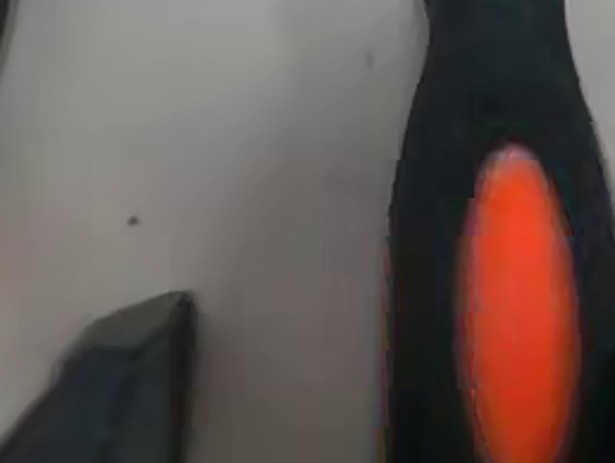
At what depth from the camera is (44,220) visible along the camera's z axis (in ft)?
0.359

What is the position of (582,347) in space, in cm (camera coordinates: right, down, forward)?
(2.5, 1.0, 8.4)

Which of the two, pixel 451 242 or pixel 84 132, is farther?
pixel 84 132

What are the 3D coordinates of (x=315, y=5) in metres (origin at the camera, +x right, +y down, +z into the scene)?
(0.001, -0.028, 0.119)

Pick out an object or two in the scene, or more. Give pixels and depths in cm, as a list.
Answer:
- black-and-orange screwdriver handle (501,325): 8.4 cm

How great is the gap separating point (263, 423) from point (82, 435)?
29 millimetres

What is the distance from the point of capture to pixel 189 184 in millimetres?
110

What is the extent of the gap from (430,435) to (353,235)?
0.104 feet

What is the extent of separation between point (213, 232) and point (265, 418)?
2.3 cm

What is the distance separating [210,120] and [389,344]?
3.9 centimetres

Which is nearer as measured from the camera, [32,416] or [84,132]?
[32,416]

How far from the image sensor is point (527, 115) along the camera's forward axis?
0.090m

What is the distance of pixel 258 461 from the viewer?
0.096m

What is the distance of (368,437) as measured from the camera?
9.6 cm

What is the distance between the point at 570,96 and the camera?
92 mm

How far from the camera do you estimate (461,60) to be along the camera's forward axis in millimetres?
95

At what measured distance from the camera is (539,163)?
0.286 feet
